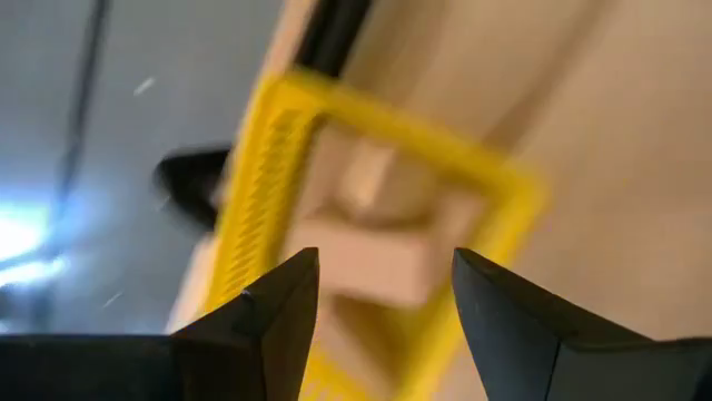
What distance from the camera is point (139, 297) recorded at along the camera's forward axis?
4.991 feet

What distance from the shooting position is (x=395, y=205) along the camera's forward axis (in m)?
0.166

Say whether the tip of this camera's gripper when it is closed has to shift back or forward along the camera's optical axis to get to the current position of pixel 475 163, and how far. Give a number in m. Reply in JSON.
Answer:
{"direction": "forward", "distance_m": 0.021}

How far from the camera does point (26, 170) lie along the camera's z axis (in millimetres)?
1622

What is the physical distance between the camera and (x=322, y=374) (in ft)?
0.647

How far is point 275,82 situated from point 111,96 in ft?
5.053

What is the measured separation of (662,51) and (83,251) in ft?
6.533

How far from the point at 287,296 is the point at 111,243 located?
177.4cm

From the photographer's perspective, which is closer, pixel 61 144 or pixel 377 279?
pixel 377 279

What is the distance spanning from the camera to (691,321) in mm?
162

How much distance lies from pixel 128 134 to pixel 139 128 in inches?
2.57

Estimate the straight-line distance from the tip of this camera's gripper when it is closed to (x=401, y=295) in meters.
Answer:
0.058

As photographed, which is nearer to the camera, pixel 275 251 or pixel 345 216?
pixel 345 216

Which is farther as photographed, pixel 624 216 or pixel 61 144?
pixel 61 144

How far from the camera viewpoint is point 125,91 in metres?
1.316

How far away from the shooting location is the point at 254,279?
20.0 cm

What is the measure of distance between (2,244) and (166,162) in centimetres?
232.7

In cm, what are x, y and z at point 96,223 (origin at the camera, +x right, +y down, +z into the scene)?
(-112.0, 8.2, 152.1)

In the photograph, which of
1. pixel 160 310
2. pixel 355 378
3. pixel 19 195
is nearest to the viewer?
pixel 355 378

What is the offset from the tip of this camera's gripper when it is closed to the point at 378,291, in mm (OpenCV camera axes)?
(-1, 21, 57)

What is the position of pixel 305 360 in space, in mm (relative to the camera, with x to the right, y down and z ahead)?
(-13, 38, 88)

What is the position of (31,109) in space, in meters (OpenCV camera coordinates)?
(-1.399, -0.403, 1.525)

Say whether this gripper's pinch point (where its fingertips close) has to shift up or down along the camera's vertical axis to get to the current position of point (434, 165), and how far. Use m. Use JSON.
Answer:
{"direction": "up", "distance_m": 0.037}

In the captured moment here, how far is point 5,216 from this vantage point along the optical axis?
5.738 ft

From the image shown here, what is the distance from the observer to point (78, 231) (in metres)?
1.574

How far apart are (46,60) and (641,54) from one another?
195.5 cm

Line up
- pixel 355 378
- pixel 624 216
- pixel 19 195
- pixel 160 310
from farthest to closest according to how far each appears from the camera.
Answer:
pixel 19 195 → pixel 160 310 → pixel 355 378 → pixel 624 216
